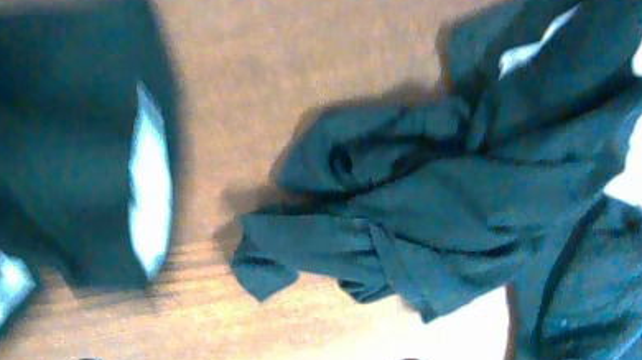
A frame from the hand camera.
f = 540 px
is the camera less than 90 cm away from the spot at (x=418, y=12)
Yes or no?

yes

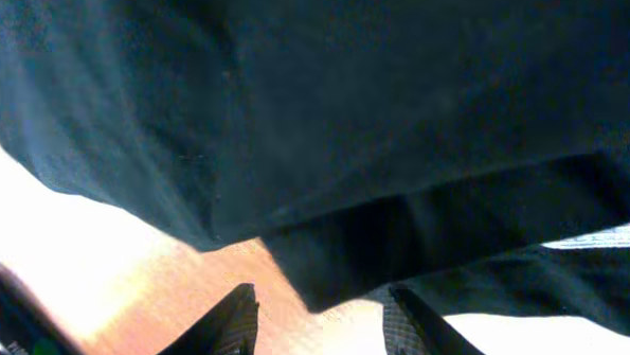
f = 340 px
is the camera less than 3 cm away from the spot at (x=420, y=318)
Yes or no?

no

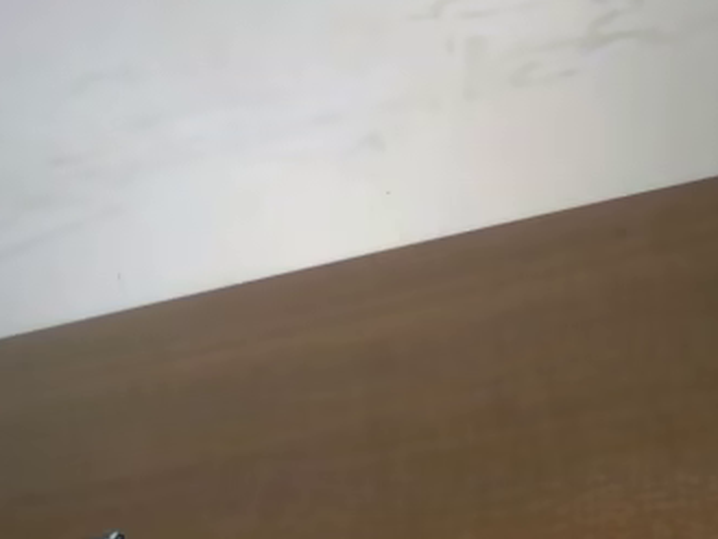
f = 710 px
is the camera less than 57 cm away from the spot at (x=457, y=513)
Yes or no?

yes

